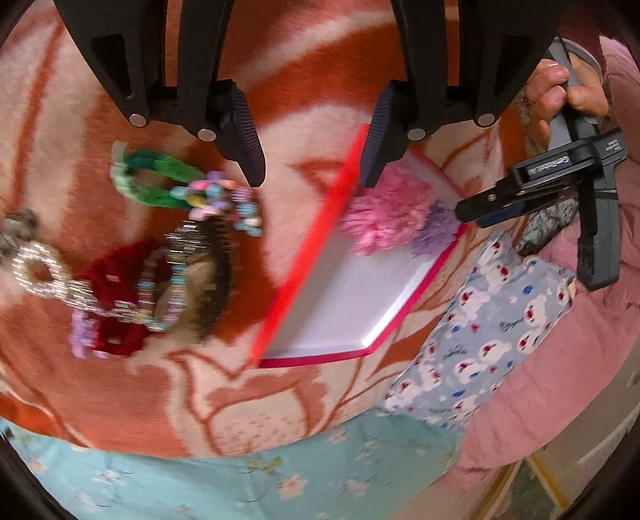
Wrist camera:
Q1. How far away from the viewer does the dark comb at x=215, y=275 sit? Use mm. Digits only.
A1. 196

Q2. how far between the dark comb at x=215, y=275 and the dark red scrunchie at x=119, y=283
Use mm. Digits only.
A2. 85

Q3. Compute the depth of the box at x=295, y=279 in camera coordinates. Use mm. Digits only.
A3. 222

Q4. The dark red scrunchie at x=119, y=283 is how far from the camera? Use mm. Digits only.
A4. 146

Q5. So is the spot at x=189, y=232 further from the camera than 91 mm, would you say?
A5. Yes.

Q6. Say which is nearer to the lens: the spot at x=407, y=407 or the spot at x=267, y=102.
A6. spot at x=267, y=102

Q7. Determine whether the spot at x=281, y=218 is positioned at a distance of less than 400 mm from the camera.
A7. Yes.

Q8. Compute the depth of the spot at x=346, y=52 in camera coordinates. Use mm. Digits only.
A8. 142

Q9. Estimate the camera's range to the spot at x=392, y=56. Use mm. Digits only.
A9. 153

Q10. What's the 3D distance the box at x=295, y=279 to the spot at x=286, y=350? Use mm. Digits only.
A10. 142

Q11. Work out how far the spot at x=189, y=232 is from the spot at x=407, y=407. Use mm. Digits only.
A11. 647

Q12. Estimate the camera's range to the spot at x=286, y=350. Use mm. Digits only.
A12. 308

